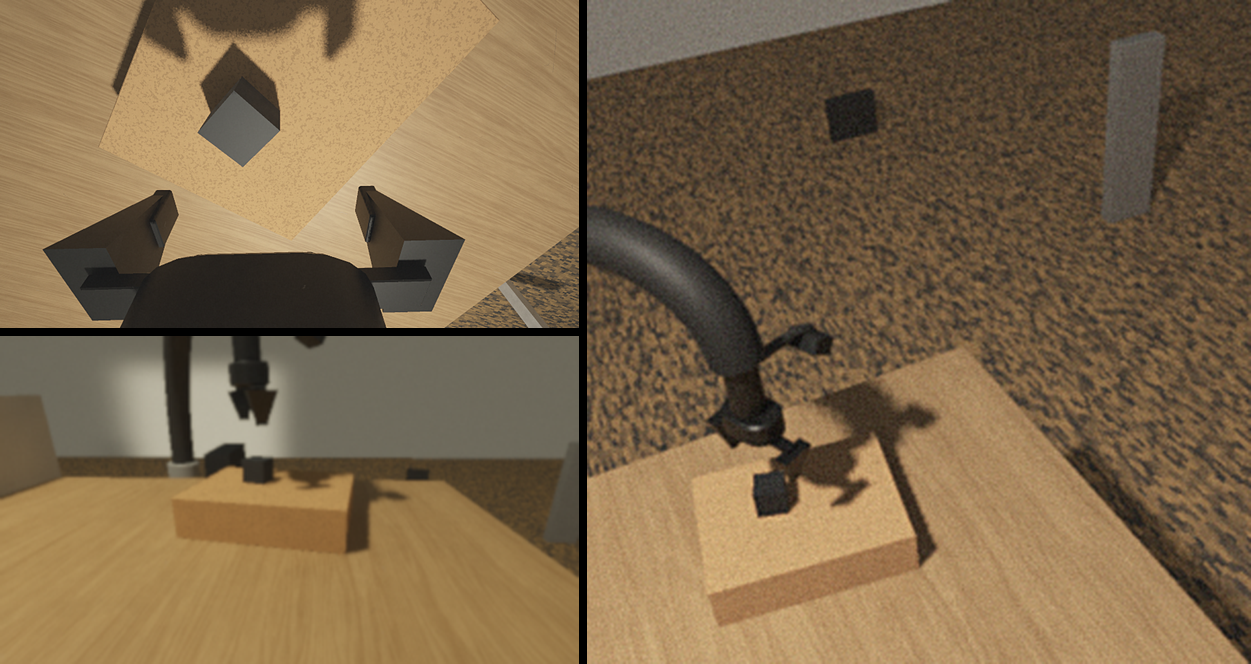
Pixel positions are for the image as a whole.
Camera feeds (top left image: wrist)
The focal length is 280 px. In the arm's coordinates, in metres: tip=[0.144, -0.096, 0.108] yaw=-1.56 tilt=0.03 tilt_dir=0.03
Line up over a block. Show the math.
Block: at (242, 123)
Spot straight below the gripper: (272, 125)
Gap right in the picture ≈ -0.019 m
Gap up in the picture ≈ 0.018 m
Picture right, in the arm's axes = (cos(yaw), sin(yaw)) = (cos(-1.56), sin(-1.56)) = (0.011, -1.000)
Picture up, in the arm's axes = (-sin(yaw), cos(yaw)) = (1.000, 0.011)
Move = gap right × picture right + gap up × picture up = -0.019 × (0.011, -1.000) + 0.018 × (1.000, 0.011) = (0.018, 0.019) m
Target = tip + move = (0.144, -0.096) + (0.018, 0.019) = (0.162, -0.077) m
Length of the move = √(0.018² + 0.019²) = 0.026 m
Lined up before moving (within 0.02 m)? 0.026 ≥ 0.02, so no
